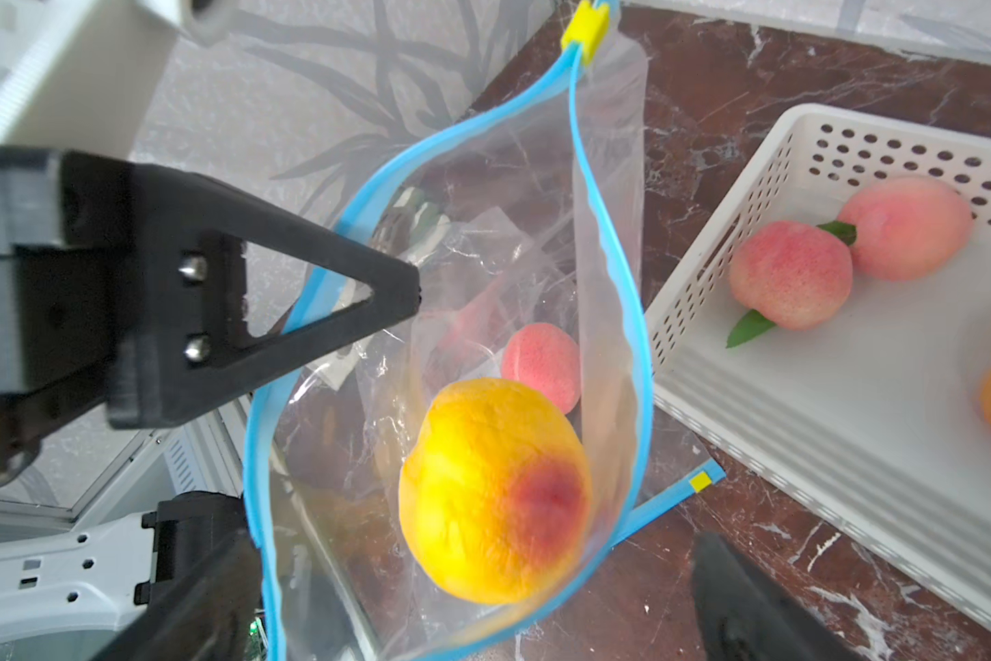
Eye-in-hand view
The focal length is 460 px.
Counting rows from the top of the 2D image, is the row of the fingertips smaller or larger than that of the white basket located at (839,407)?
larger
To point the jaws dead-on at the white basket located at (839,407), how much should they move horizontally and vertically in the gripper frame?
right by 270 mm, down by 136 mm
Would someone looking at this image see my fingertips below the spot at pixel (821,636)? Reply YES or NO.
NO
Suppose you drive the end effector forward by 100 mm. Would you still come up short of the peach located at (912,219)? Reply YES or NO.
YES
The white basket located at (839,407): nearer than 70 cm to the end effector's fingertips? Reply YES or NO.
YES
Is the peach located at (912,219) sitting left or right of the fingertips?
right
